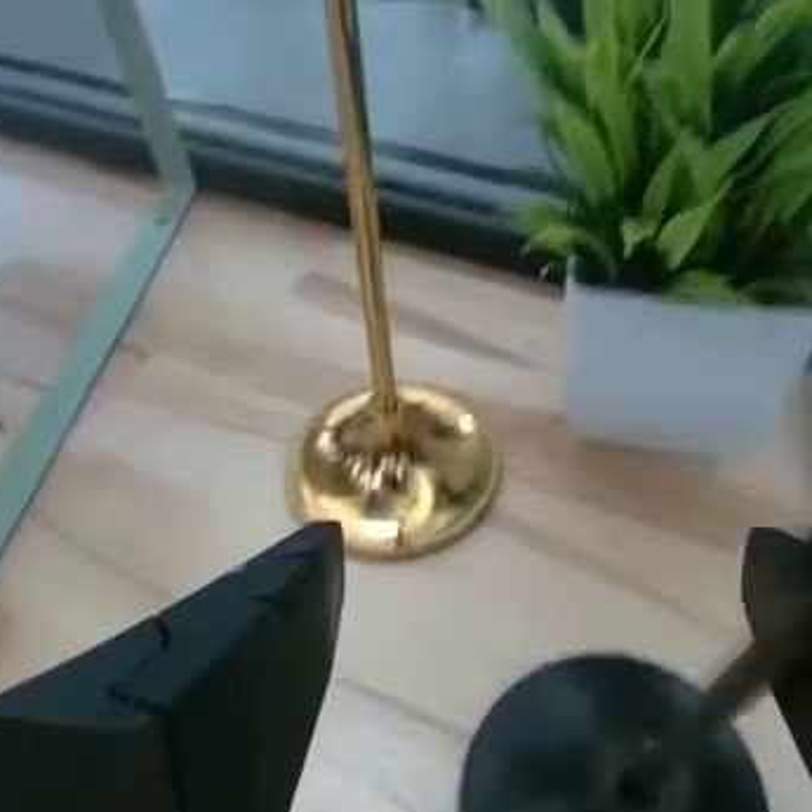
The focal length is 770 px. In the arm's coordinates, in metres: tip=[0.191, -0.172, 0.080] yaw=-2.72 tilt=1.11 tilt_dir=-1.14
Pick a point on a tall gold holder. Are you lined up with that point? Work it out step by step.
Tall gold holder: at (396, 457)
Spot straight below the gripper: (524, 768)
Gap right in the picture ≈ -0.036 m
Gap up in the picture ≈ 0.089 m
Picture right, in the arm's axes = (cos(yaw), sin(yaw)) = (cos(-2.72), sin(-2.72)) = (-0.912, -0.409)
Picture up, in the arm's axes = (-sin(yaw), cos(yaw)) = (0.409, -0.912)
Move = gap right · picture right + gap up · picture up = -0.036 · (-0.912, -0.409) + 0.089 · (0.409, -0.912) = (0.069, -0.066) m
Target = tip + move = (0.191, -0.172) + (0.069, -0.066) = (0.260, -0.238) m
Distance to move = √(0.069² + (-0.066)²) = 0.095 m
Lined up (within 0.02 m)? 0.095 ≥ 0.02, so no
